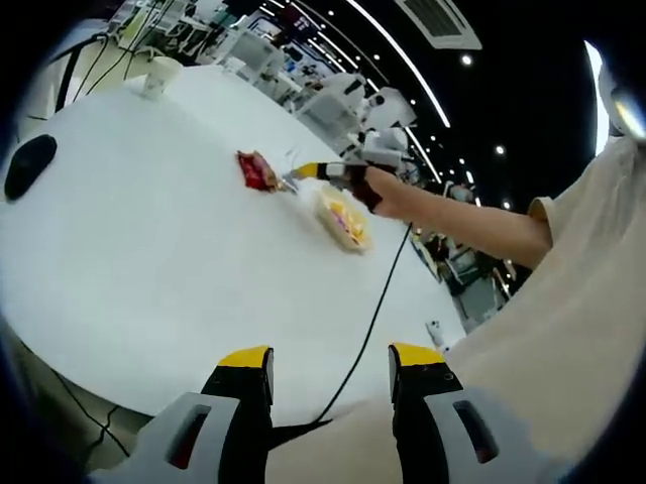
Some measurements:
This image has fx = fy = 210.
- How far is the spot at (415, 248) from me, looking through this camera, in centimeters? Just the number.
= 134.0
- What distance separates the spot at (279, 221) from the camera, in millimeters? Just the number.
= 372
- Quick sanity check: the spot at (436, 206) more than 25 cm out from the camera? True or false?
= True.
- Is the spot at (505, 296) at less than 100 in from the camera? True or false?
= False.
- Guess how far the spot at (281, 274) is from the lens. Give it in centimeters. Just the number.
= 30.4
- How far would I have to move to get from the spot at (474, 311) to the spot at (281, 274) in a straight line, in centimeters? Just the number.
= 618.5
